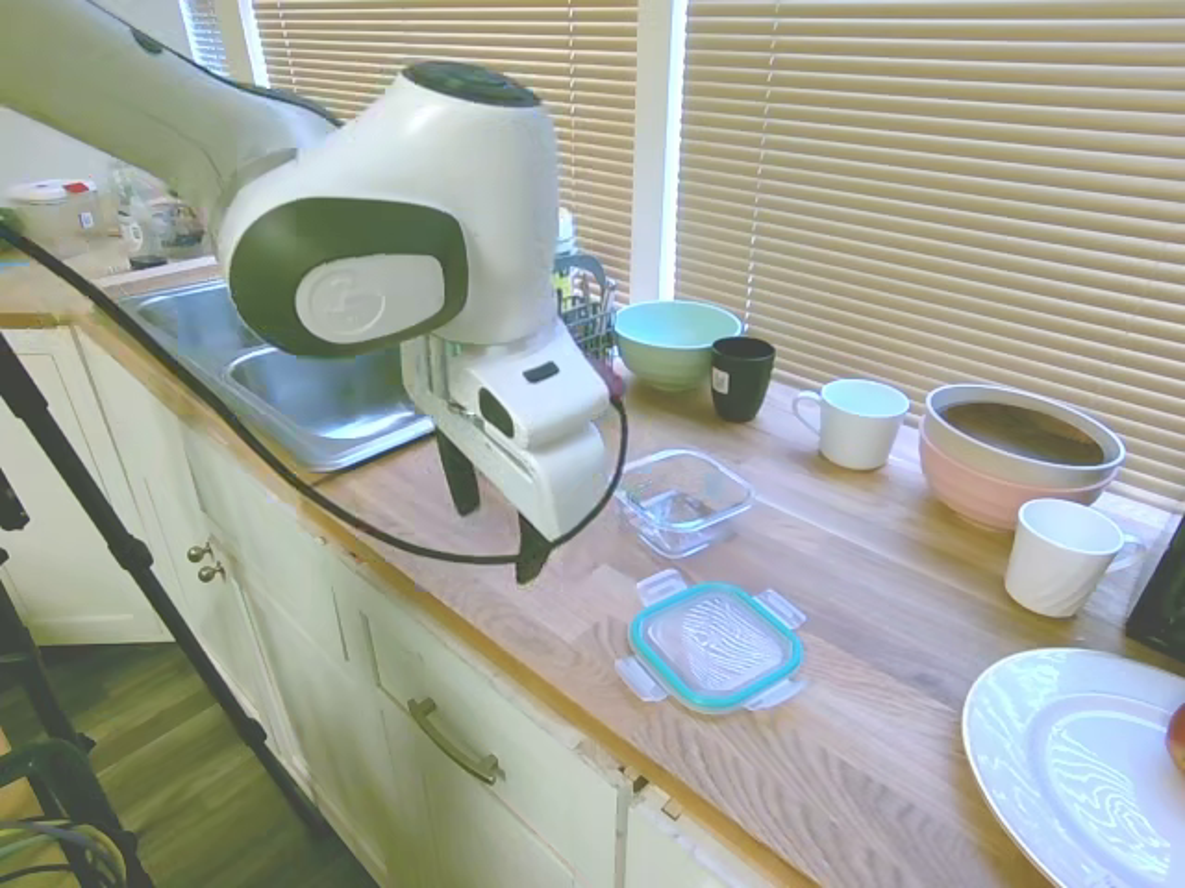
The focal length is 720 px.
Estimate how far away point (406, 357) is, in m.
0.529
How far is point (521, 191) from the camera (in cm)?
35.6
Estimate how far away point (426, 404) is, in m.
0.533
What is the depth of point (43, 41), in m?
0.314
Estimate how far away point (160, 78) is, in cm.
35.0
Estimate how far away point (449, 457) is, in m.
0.560
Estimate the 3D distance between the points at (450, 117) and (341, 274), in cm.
8.8
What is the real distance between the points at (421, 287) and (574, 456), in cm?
13.4
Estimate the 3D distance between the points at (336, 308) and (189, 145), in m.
0.136
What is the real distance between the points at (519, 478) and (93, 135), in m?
0.280
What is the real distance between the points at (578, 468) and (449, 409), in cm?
12.7
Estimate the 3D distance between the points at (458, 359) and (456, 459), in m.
0.157
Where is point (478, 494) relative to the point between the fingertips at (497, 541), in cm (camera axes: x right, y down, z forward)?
-1.7, -3.6, 1.7
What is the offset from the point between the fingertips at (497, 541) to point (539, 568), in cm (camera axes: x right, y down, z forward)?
3.6, 1.7, -3.0
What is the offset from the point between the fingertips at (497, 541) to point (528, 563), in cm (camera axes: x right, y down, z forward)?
3.0, 0.9, -5.1
